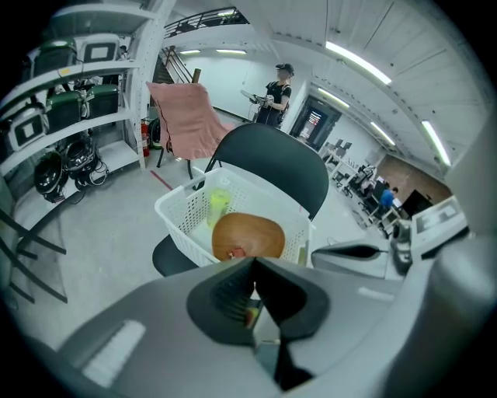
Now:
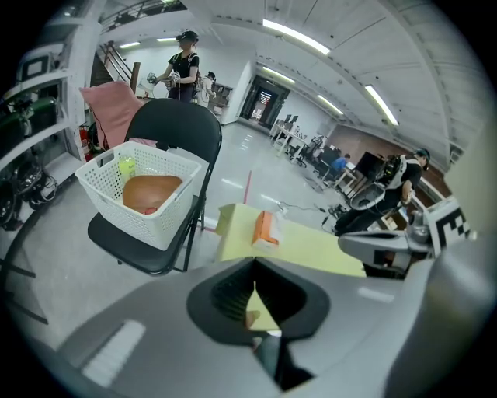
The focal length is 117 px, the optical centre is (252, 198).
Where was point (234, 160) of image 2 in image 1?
hidden
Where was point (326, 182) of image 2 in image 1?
[371, 218]
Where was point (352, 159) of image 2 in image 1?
[399, 196]
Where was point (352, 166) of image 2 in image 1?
[398, 204]
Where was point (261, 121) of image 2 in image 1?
[308, 141]
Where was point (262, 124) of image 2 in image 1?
[309, 144]
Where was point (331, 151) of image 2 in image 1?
[381, 185]
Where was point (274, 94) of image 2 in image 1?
[324, 115]
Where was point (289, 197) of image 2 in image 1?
[336, 231]
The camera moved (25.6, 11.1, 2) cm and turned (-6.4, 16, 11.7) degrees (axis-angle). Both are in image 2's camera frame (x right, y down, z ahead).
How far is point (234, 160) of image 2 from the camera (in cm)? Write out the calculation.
Match in image 1: hidden, so can't triangulate
Depth ≈ 193.5 cm
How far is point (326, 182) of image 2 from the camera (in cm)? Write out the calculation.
Match in image 1: (371, 218)
Lens distortion: too large to triangulate
Depth ≈ 342.4 cm
